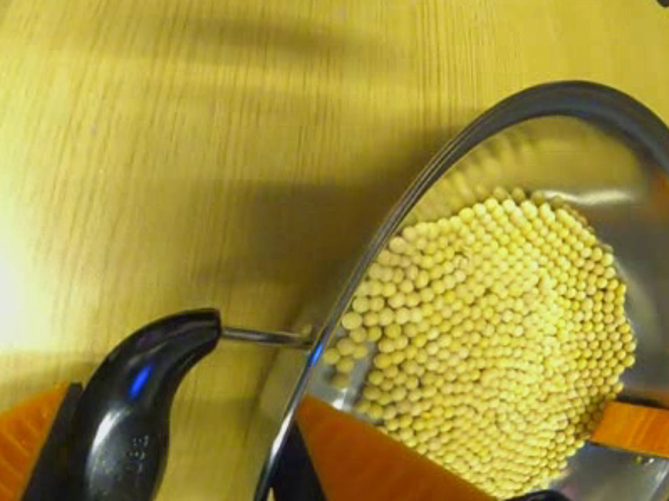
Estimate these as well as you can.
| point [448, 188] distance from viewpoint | 21.5 centimeters |
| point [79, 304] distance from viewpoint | 15.5 centimeters |
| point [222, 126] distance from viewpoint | 17.7 centimeters |
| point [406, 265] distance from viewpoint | 20.9 centimeters |
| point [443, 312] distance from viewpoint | 21.2 centimeters |
